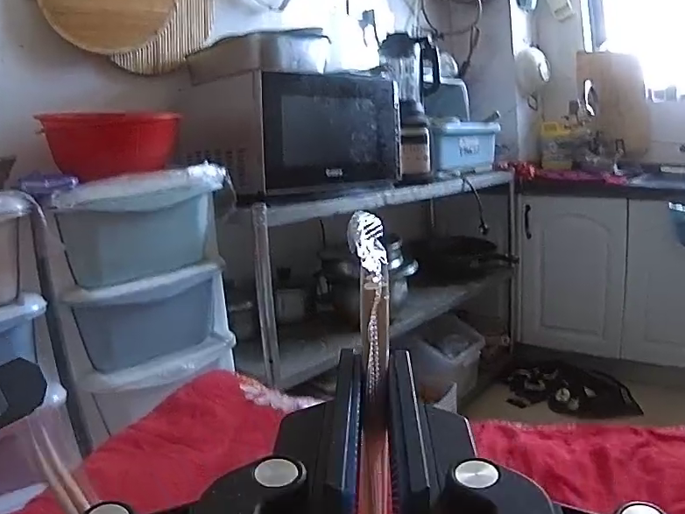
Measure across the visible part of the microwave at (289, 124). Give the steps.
Actual size ≈ 25.5 cm
Edges: (289, 73), (289, 193)
Size in the image = 193 - 73 = 120 px
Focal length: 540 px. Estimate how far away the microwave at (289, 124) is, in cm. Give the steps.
Depth = focal length · actual size / size in the image = 540 · 25.5 / 120 = 114.8 cm
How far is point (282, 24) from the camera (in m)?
1.518
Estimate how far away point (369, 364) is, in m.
0.116
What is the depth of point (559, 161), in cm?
222.7
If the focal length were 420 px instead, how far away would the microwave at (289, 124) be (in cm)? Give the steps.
Depth = focal length · actual size / size in the image = 420 · 25.5 / 120 = 89.2 cm
